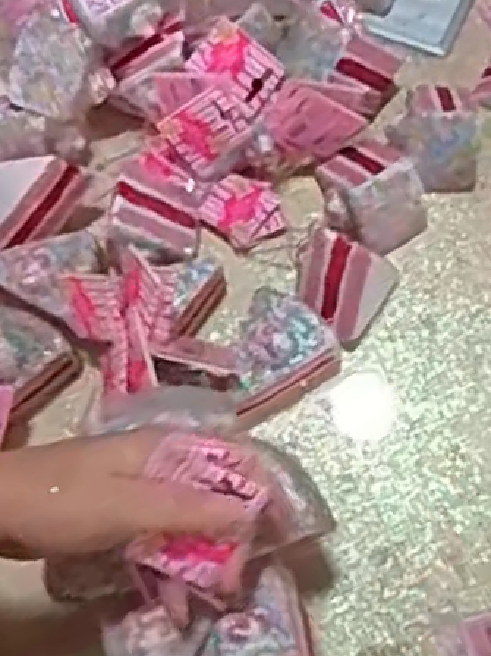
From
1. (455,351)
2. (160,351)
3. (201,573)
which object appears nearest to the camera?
(201,573)

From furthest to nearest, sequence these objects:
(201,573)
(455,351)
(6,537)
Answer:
(455,351), (201,573), (6,537)

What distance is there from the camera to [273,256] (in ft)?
2.17

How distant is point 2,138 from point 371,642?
439 mm

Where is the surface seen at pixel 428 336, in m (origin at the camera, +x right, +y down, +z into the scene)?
(0.132, 0.006, 0.628)

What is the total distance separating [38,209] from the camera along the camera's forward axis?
63.8 cm

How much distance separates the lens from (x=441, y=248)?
65.0 centimetres

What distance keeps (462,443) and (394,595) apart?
111 mm

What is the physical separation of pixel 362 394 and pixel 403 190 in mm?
147

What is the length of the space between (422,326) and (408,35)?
0.25 metres

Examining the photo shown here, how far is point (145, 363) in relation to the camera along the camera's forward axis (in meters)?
0.56

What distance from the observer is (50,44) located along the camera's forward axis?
0.64 m

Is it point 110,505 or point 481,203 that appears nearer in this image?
point 110,505

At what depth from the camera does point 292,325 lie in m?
0.58

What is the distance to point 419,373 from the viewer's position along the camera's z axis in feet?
2.03

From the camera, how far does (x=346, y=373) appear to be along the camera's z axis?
625mm

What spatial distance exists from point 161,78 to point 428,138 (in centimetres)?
19.8

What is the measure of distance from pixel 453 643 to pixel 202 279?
29.0cm

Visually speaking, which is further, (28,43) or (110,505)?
(28,43)

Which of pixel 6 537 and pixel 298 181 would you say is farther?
pixel 298 181

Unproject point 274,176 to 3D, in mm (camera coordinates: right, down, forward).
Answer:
(22, -114, 664)

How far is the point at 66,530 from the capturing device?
385 millimetres

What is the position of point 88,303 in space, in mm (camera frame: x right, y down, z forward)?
(-101, -16, 579)
